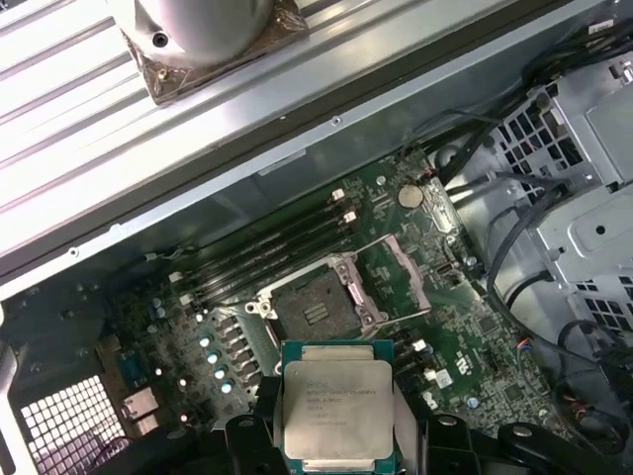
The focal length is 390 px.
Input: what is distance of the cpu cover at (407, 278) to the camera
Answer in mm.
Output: 325
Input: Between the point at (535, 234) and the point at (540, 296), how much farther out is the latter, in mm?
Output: 85
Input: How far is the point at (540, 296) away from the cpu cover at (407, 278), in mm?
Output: 119
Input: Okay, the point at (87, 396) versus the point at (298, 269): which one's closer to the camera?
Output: point at (87, 396)
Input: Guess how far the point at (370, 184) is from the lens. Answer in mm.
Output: 333
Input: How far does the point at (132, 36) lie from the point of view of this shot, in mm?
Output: 337
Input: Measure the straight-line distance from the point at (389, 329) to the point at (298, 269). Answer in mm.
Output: 89
